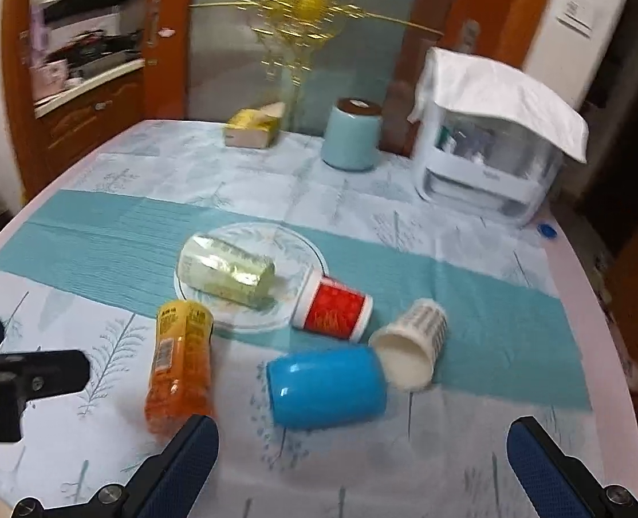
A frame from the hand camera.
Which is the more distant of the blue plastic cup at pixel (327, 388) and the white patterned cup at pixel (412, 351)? The white patterned cup
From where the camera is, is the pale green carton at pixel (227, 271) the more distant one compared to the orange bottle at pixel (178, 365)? Yes
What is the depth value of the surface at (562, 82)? About 62.0 centimeters
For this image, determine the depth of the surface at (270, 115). About 77.5 centimeters
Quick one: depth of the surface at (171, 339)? About 31.0 centimeters
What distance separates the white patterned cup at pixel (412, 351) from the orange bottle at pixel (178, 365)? About 23.3 centimeters
